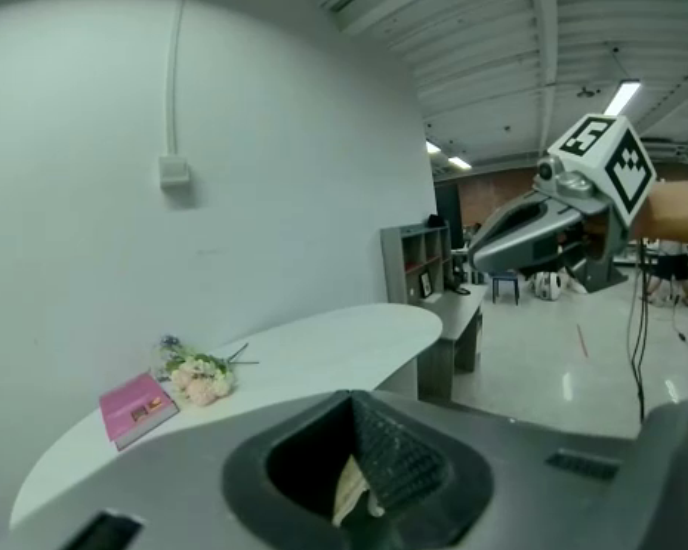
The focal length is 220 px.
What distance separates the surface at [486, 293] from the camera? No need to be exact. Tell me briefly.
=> I'd estimate 321cm.
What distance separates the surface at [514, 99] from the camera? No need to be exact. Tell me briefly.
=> I'd estimate 206cm.
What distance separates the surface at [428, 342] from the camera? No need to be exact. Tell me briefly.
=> I'd estimate 53cm.
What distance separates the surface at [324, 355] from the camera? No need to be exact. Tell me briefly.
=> I'd estimate 56cm.
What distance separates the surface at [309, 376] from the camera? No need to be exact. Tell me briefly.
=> I'd estimate 48cm.
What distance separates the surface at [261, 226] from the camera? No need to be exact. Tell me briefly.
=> I'd estimate 77cm.
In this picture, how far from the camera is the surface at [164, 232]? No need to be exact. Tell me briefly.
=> That's 55cm.
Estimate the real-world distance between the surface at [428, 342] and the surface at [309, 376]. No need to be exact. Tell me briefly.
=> Around 30cm.
